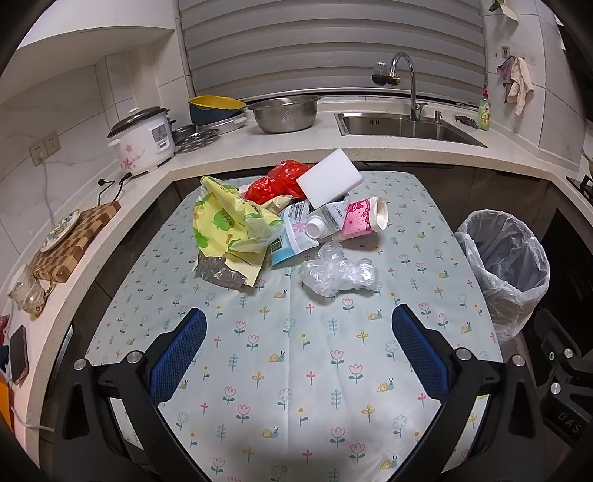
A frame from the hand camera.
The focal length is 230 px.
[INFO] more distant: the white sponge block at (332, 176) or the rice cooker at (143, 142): rice cooker
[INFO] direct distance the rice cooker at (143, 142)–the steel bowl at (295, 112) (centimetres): 54.1
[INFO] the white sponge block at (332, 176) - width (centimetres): 9.8
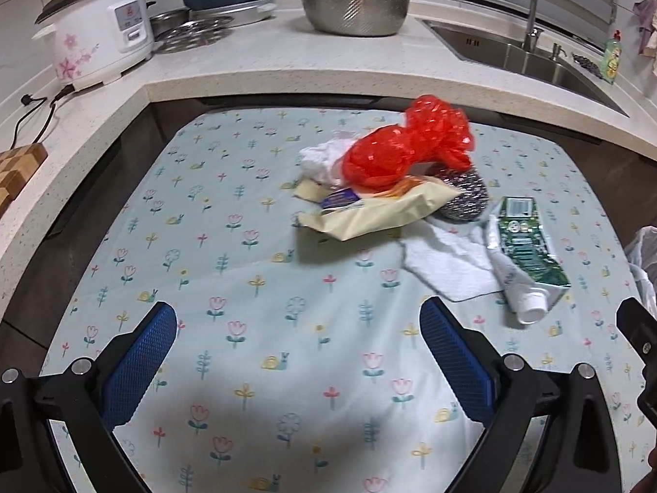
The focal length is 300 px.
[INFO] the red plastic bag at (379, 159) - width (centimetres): 4.9
